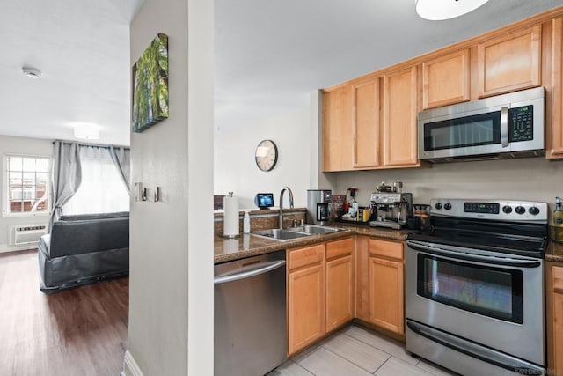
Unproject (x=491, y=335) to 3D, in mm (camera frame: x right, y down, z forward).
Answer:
(1280, 896, 1605)

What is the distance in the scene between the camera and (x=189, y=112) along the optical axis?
117 centimetres

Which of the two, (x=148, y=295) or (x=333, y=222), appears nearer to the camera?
(x=148, y=295)

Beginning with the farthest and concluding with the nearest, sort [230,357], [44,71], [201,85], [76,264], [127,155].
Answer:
[127,155] > [76,264] > [44,71] > [230,357] > [201,85]

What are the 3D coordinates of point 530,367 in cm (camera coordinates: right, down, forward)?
(139, 100, 146)

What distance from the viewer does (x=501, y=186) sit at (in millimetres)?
2105

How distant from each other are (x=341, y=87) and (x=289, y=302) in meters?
2.25

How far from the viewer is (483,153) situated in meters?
1.95

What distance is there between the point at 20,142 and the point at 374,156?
7.08 metres

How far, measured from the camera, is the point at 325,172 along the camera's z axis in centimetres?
306

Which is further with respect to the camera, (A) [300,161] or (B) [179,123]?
(A) [300,161]

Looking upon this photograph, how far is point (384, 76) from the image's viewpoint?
8.32 feet

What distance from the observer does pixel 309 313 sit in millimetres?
1958

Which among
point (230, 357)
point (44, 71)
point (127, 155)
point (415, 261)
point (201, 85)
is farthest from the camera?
point (127, 155)

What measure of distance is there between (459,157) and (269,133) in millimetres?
2728

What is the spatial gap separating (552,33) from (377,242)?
1.84 m

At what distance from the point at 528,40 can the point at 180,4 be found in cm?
226

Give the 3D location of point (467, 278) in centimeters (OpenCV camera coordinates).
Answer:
(122, 59, 173)

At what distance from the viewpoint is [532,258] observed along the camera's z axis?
4.87ft

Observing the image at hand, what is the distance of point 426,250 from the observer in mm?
1891

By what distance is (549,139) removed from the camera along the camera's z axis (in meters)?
1.75
